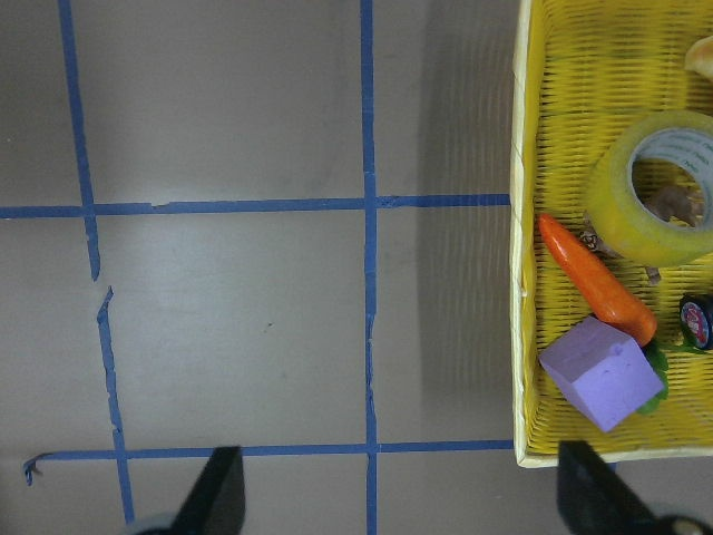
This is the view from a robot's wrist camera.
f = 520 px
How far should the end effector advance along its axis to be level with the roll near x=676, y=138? 24.9 cm or so.
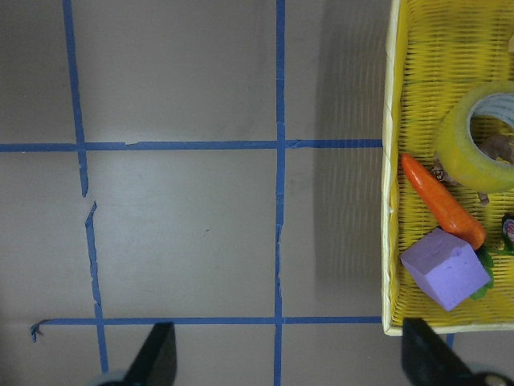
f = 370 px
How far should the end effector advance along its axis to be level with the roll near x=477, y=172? 22.2 cm or so.
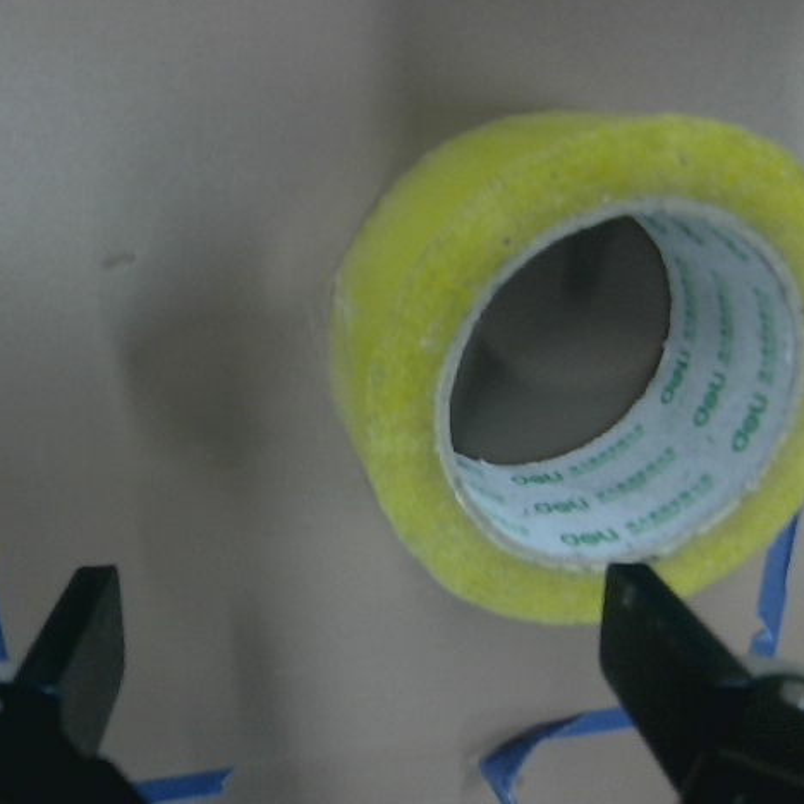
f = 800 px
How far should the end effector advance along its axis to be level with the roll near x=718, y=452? 3.8 cm or so.
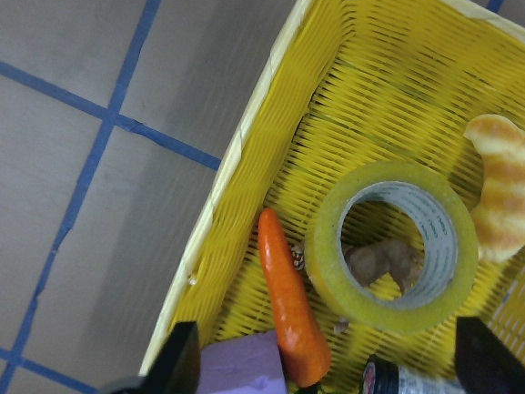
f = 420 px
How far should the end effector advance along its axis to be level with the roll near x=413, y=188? 13.1 cm or so.
